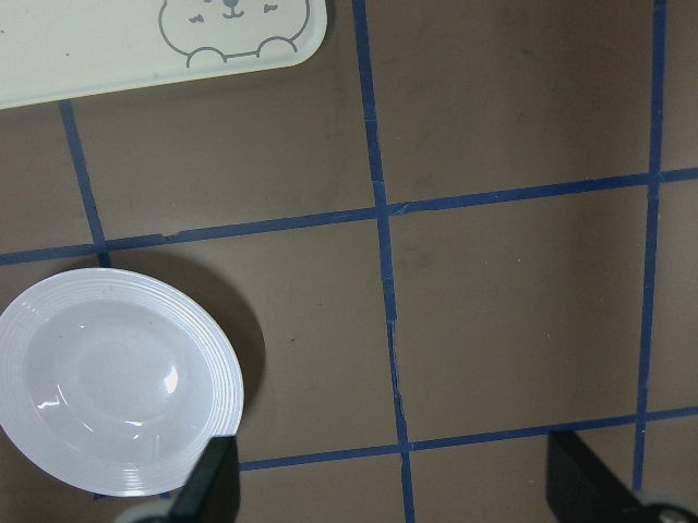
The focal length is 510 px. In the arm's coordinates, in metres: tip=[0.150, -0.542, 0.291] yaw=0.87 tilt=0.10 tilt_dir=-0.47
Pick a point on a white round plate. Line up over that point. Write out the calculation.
White round plate: pixel (122, 378)
Spot straight below the gripper: (356, 256)
Error right in the image ≈ -0.219 m
Error up in the image ≈ -0.108 m
Image right, in the arm's axes = (cos(yaw), sin(yaw)) = (cos(0.87), sin(0.87)) = (0.645, 0.764)
Image up, in the arm's axes = (-sin(yaw), cos(yaw)) = (-0.764, 0.645)
Move = error right · image right + error up · image up = -0.219 · (0.645, 0.764) + (-0.108) · (-0.764, 0.645) = (-0.059, -0.237) m
Goal = tip + move = (0.150, -0.542) + (-0.059, -0.237) = (0.091, -0.779) m
Length of the move = √((-0.059)² + (-0.237)²) = 0.244 m
Already lined up (within 0.02 m)? 0.244 ≥ 0.02, so no
